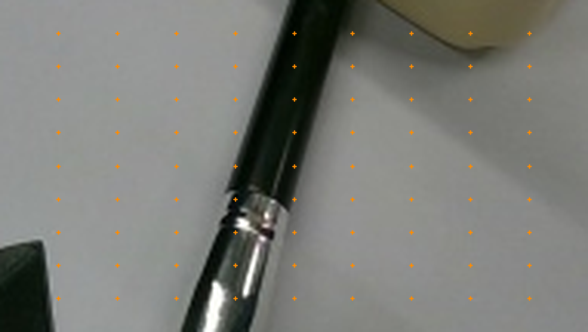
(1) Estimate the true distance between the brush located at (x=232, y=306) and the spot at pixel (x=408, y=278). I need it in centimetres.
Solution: About 4.7 cm.
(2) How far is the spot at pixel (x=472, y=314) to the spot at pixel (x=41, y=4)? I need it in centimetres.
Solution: About 15.0 cm apart.
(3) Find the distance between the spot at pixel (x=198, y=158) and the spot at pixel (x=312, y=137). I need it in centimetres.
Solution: 3.1 cm or so.
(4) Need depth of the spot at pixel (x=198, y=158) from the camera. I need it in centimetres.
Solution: I'd say 17.8 cm.
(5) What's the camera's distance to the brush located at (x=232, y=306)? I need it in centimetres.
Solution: I'd say 14.4 cm.
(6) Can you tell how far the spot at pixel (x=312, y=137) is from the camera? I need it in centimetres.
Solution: It's roughly 18.4 cm from the lens.
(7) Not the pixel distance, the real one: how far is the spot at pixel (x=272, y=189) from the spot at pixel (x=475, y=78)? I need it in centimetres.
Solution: Around 7.5 cm.
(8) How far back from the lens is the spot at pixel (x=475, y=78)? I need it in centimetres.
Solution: Approximately 19.6 cm.
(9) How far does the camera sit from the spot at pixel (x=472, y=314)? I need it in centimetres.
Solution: It's 16.1 cm away.
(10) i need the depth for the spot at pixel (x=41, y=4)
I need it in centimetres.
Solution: Roughly 20.1 cm.
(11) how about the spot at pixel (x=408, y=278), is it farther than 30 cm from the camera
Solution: no
